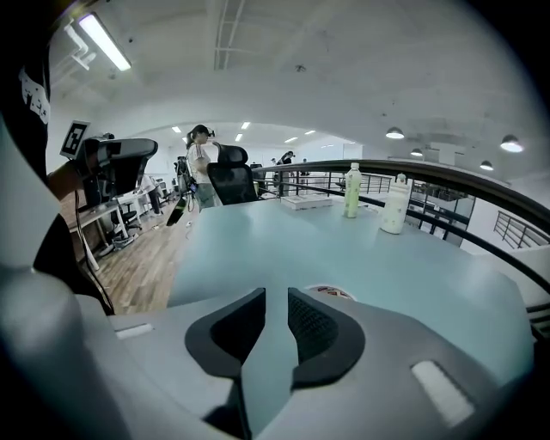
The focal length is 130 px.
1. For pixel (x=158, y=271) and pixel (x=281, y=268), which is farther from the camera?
Pixel (x=158, y=271)
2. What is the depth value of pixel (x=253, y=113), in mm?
Approx. 2378 millimetres
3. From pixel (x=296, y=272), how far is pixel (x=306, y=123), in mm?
Approx. 3873 millimetres
